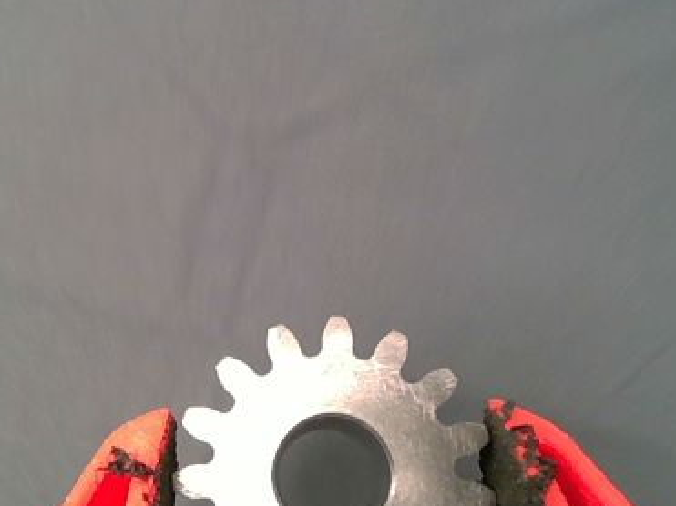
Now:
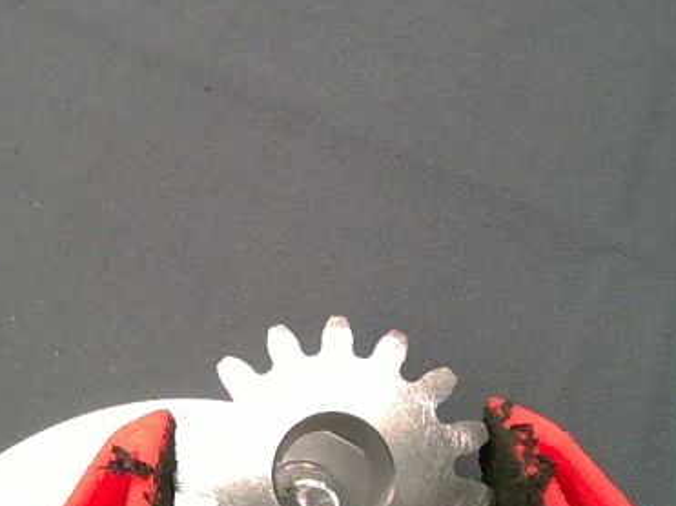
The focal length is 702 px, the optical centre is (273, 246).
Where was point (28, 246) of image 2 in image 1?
out of view
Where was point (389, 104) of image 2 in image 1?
out of view
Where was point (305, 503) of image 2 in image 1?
moved
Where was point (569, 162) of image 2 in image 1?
[140, 255]
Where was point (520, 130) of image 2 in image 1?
[92, 230]
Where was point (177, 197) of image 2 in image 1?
out of view
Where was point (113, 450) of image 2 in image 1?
on the gripper
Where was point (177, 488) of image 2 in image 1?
moved
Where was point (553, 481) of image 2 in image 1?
on the gripper
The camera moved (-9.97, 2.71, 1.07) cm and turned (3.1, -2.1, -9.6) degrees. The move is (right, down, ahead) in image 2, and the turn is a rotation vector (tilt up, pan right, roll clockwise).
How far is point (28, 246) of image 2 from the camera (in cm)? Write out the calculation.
Same point in image 1: out of view, so can't triangulate
Depth by eye ~ 16.5 cm
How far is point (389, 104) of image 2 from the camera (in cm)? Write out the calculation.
Same point in image 1: out of view, so can't triangulate
Depth by eye ~ 17.3 cm
